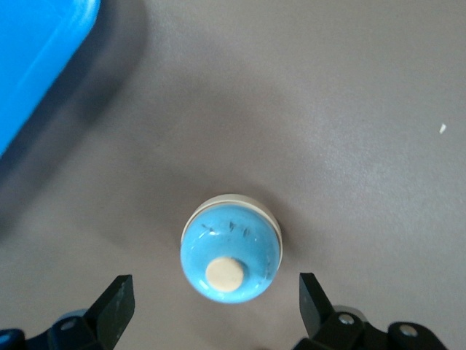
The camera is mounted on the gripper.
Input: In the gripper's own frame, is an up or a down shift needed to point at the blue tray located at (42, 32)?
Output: Up.
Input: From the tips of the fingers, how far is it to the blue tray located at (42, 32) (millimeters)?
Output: 183 mm.
